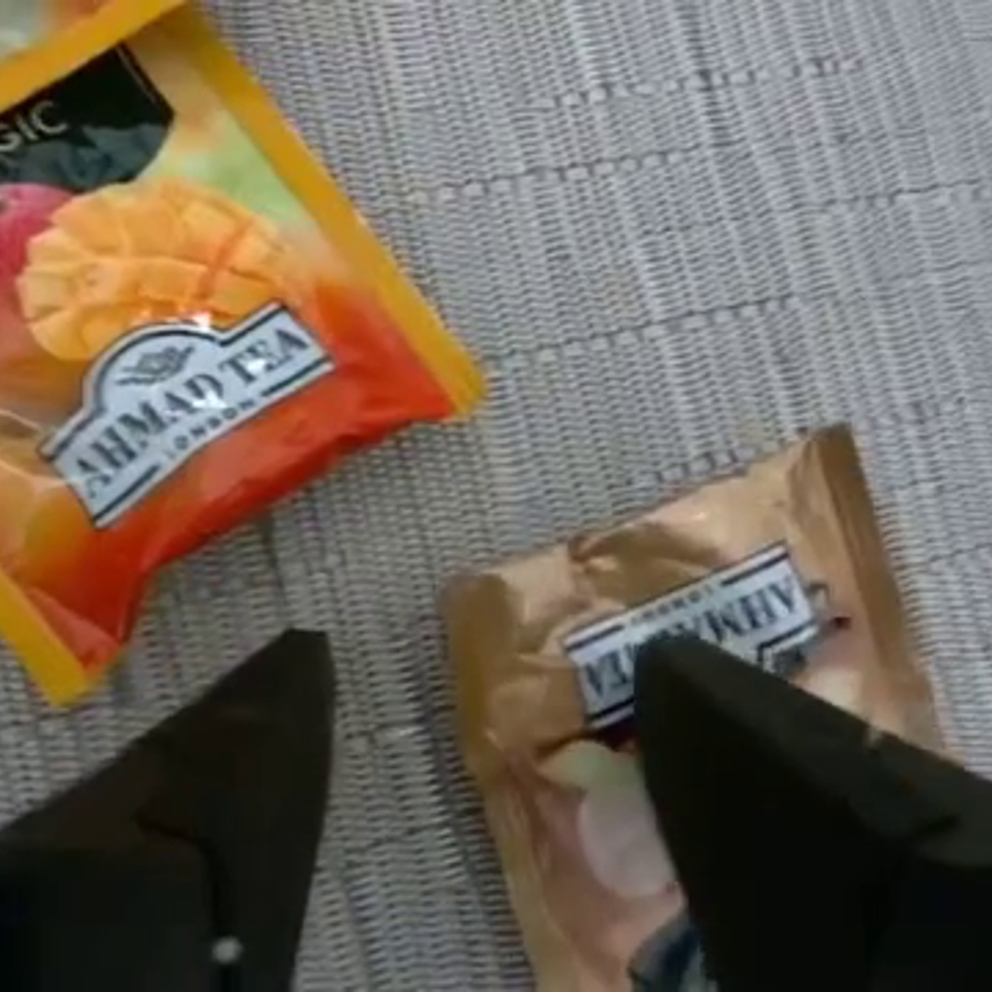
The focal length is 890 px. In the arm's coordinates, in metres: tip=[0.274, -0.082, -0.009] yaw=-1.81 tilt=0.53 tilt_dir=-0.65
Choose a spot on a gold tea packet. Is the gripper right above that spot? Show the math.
Gold tea packet: pixel (580, 613)
Spot straight below the gripper: (481, 651)
Gap right in the picture: about 0.012 m
Gap up in the picture: about 0.005 m
Picture right, in the arm's axes = (cos(yaw), sin(yaw)) = (cos(-1.81), sin(-1.81)) = (-0.237, -0.972)
Picture up, in the arm's axes = (-sin(yaw), cos(yaw)) = (0.972, -0.237)
Move = gap right * picture right + gap up * picture up = 0.012 * (-0.237, -0.972) + 0.005 * (0.972, -0.237) = (0.002, -0.013) m
Target = tip + move = (0.274, -0.082) + (0.002, -0.013) = (0.276, -0.095) m
Length of the move = sqrt(0.002^2 + (-0.013)^2) = 0.013 m
Lined up (within 0.02 m)? 0.013 < 0.02, so yes
